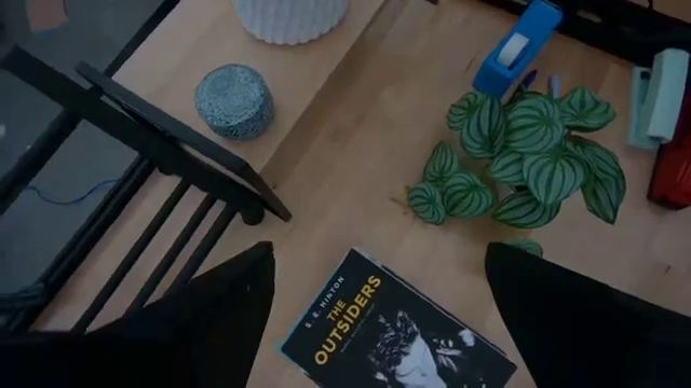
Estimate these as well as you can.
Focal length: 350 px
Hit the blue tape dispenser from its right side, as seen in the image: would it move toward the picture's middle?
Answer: yes
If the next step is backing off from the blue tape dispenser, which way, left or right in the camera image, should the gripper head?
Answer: left
